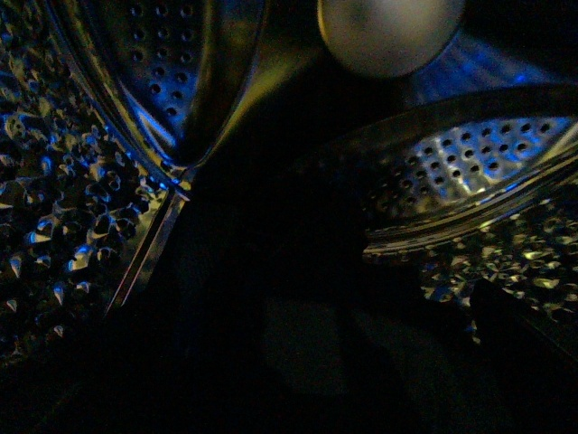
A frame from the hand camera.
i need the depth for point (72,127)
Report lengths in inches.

10.9 inches

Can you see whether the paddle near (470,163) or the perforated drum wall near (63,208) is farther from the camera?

the paddle

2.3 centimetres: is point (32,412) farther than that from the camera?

yes

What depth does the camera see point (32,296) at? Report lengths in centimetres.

21.3 centimetres

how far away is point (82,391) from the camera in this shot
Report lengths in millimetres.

64 millimetres

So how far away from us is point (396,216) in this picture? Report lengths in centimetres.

42.0 centimetres

